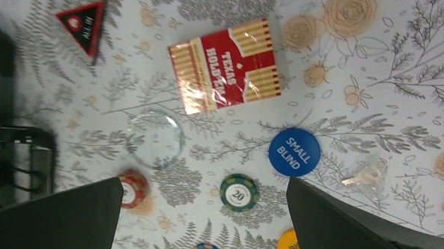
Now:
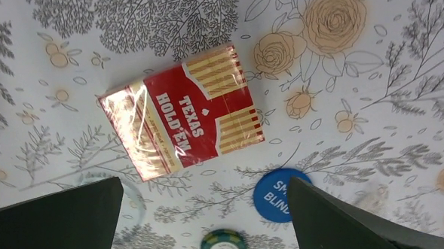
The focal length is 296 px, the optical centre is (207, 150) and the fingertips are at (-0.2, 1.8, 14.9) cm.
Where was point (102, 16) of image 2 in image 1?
out of view
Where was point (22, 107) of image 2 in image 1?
[117, 52]
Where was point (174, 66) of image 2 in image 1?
[223, 29]
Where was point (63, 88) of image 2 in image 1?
[146, 41]
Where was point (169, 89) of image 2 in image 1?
[216, 45]
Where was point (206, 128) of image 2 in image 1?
[238, 78]
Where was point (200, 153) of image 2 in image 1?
[231, 98]
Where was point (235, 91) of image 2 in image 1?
[263, 53]
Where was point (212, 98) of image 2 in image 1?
[245, 56]
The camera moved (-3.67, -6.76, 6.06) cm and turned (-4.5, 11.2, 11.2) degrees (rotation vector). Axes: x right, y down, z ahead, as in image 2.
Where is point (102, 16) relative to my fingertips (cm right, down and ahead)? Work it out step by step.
In image 1: out of view, so can't triangulate
Depth by eye ≈ 18.3 cm
Right of the camera = (x - centre x) × depth / focal length = (102 - 207) × 18.3 / 296 = -6.5 cm
Down from the camera = (y - centre y) × depth / focal length = (16 - 150) × 18.3 / 296 = -8.3 cm
From the fingertips = (right, down, depth) - fingertips = (-6.5, -8.3, 18.3) - (-0.2, 1.8, 14.9) = (-6.3, -10.1, 3.4) cm
Between the fingers? no
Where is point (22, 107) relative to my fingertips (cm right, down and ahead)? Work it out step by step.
In image 1: (117, 52)
Lens distortion: small
Without the rotation = (117, 52) rotated by (4.5, -11.2, -11.2) degrees = (23, 43)
Disparity in y = 43 - 107 = -64 px
Pixels from centre = 43 - 150 = -107 px
Depth = (focal length × move down - pixels from centre × move ahead) / disparity = (296 × (-6.76) - (-107) × 6.06) / (-64) = (-2000.96 - (-648.42)) / (-64) = -1352.54 / (-64) = 21.1 cm
Right of the camera ≈ -13.4 cm
Down from the camera ≈ -3.1 cm
From the fingertips = (right, down, depth) - fingertips = (-13.4, -3.1, 21.1) - (-0.2, 1.8, 14.9) = (-13.2, -4.9, 6.2) cm
Between the fingers? no
